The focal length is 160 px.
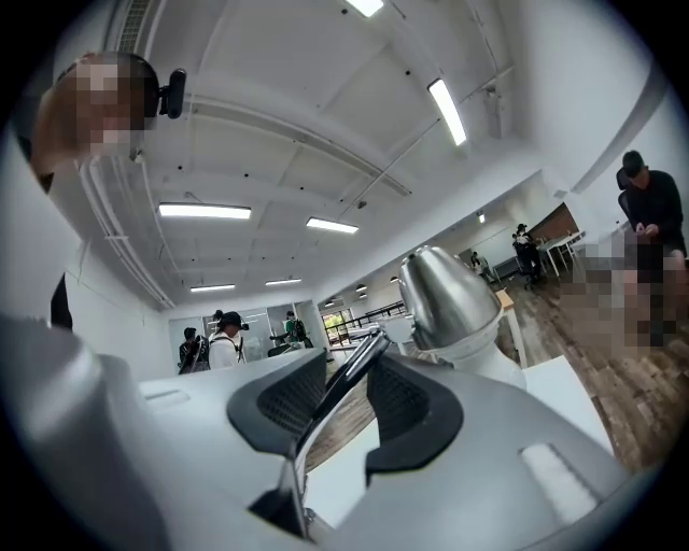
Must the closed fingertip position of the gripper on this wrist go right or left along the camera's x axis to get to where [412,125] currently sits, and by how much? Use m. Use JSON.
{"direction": "right", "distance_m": 1.054}

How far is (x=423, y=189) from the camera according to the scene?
11.272ft

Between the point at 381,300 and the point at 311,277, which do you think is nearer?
the point at 381,300

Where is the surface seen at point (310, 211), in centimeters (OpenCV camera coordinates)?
(-88.5, -139.9, 364.9)

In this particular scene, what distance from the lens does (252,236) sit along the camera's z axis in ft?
12.091

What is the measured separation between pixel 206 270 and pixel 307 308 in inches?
141.24

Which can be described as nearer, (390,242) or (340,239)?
(390,242)

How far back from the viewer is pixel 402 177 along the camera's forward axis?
10.279 feet

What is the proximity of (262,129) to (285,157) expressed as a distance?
27.30 inches

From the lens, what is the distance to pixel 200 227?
8.784 feet

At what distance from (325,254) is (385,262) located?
8.392ft

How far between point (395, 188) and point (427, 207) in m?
0.871

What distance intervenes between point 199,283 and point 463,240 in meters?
9.466

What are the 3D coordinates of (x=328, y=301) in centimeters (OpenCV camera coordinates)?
(-67.8, 111.0, 564.3)

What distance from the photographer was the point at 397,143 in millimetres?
2328

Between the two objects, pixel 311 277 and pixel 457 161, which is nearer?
pixel 457 161

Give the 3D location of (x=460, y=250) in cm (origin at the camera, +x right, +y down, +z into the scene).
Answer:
(392.6, -71.3, 499.5)

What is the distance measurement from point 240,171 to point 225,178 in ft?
0.913

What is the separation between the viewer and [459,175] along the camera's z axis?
2.823 metres

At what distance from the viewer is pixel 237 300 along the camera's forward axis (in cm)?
489.7

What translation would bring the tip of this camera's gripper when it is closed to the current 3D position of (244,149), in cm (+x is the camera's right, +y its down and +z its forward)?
(-145.0, -177.3, 163.1)

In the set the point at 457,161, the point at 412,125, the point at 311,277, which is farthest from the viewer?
the point at 311,277

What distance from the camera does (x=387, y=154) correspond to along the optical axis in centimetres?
251.3

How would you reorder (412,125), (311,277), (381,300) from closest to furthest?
(412,125), (381,300), (311,277)

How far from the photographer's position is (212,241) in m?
3.222

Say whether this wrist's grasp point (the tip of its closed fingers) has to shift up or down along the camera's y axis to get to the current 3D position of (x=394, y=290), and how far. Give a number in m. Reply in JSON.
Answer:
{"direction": "down", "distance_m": 0.550}

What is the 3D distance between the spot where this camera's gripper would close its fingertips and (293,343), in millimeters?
2664
